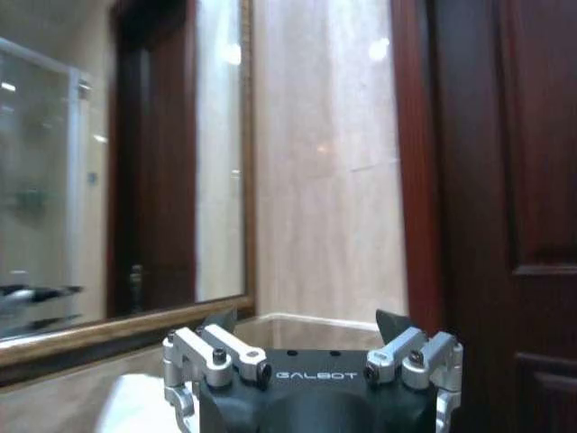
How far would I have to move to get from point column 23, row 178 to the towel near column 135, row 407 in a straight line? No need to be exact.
73 inches
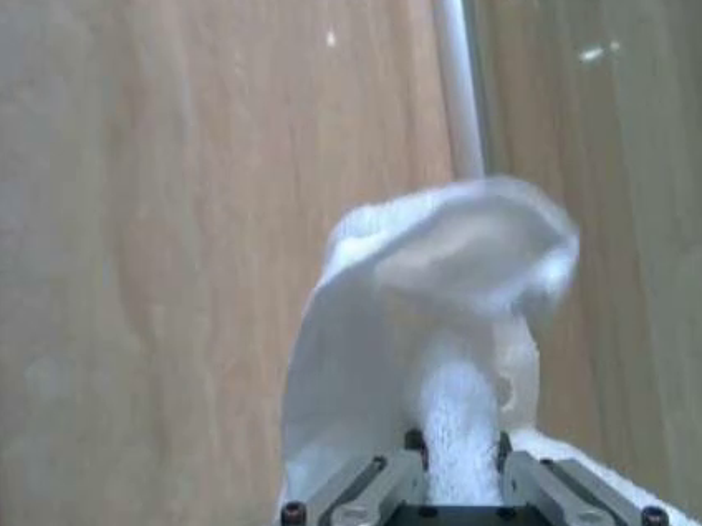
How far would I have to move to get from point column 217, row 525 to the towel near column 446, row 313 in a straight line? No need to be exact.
11 inches
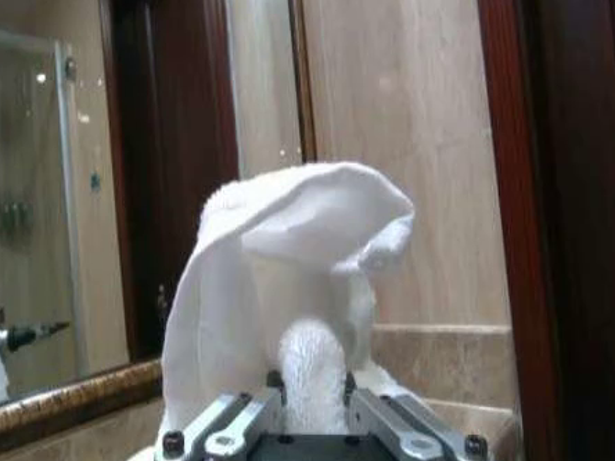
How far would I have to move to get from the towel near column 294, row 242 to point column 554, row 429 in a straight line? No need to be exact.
31 inches
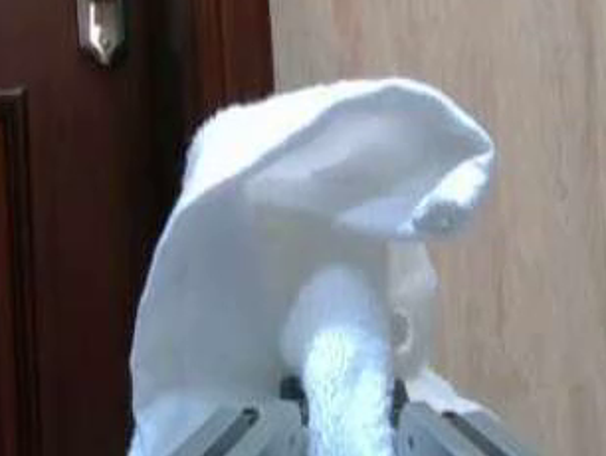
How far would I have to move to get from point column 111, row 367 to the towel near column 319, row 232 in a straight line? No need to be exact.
18 inches
